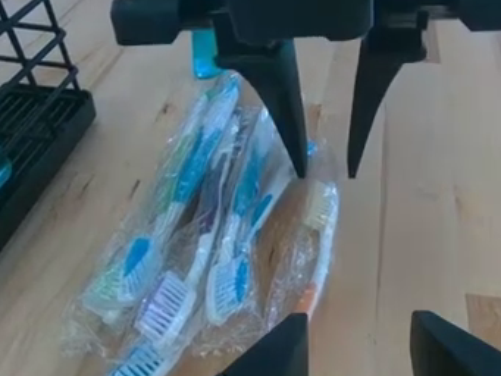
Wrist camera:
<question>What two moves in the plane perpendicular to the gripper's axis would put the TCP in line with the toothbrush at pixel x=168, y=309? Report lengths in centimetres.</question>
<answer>left by 6.9 centimetres, then down by 3.2 centimetres</answer>
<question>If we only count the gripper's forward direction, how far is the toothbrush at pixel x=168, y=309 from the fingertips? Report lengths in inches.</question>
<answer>2.6 inches</answer>
